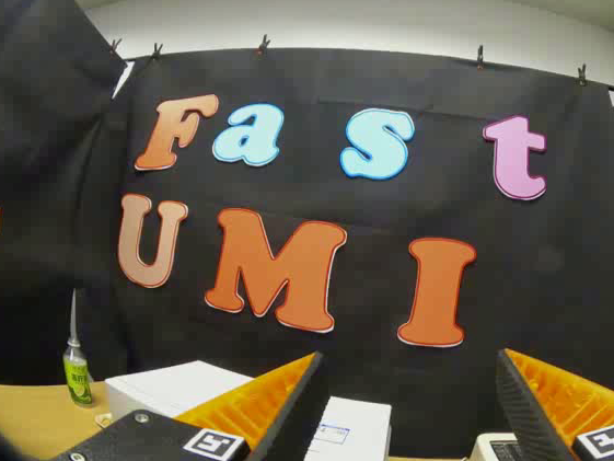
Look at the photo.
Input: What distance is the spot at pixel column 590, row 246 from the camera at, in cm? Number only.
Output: 63.6
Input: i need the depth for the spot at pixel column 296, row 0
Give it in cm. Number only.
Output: 193.0
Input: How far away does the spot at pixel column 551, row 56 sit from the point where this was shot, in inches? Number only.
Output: 56.2
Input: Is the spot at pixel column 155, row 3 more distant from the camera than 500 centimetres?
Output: No
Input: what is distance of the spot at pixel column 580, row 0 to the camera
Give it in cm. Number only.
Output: 123.0
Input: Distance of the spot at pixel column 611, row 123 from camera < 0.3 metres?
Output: No
